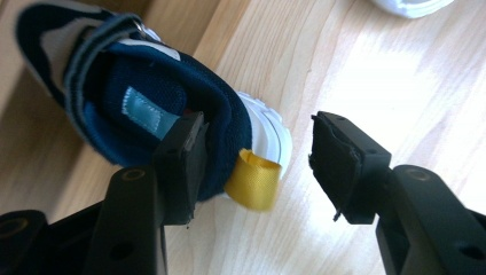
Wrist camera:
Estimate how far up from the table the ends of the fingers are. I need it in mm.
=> Approximately 102mm
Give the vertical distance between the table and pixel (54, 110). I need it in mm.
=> Approximately 0mm
